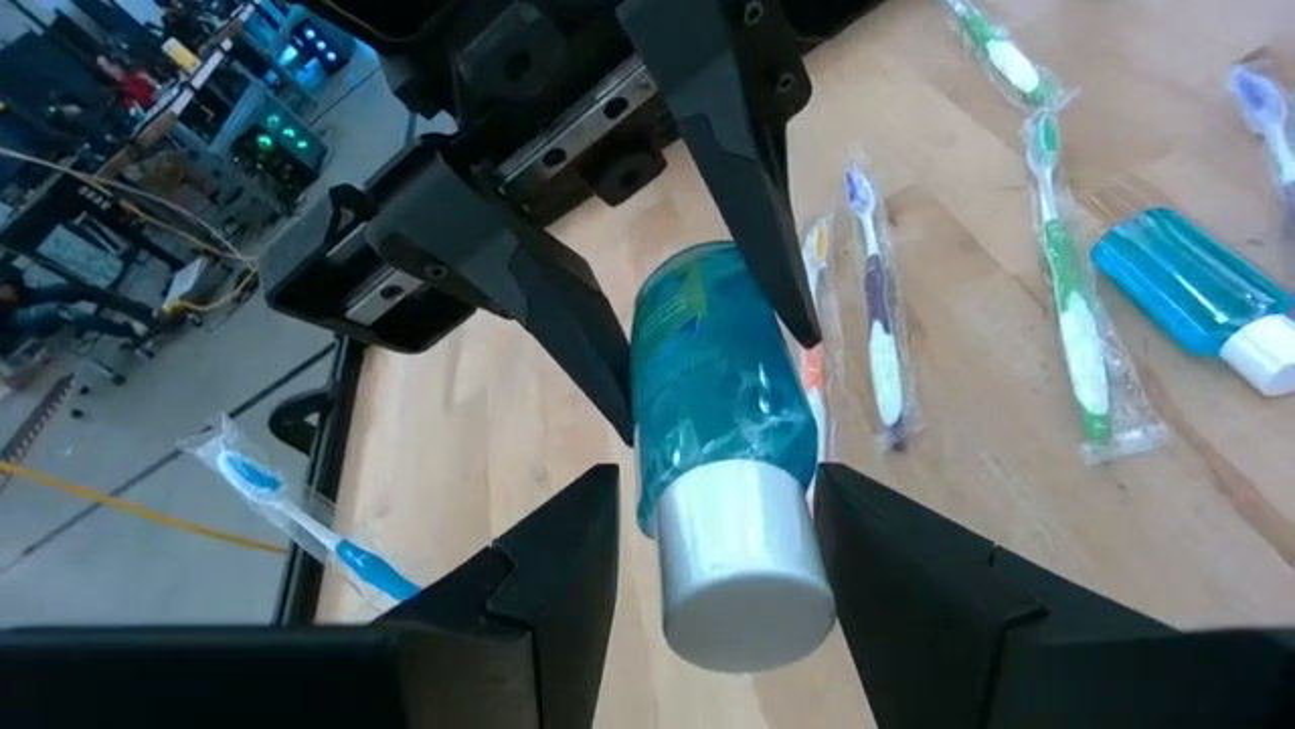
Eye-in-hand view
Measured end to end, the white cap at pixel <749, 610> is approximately 31 mm.
